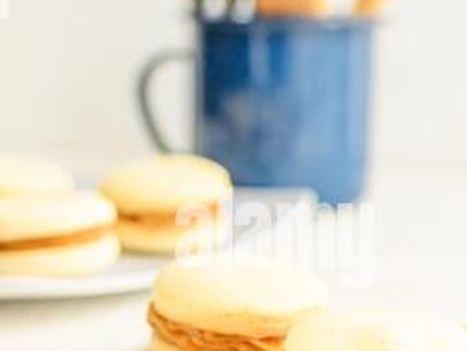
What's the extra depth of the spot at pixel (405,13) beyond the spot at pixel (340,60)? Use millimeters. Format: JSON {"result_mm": 158}
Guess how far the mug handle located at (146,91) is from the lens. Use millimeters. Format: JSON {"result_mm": 1015}
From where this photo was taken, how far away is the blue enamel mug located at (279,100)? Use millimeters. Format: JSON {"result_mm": 968}
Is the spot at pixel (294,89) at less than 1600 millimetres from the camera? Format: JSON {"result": true}
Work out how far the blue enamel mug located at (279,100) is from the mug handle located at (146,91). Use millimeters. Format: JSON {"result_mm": 80}
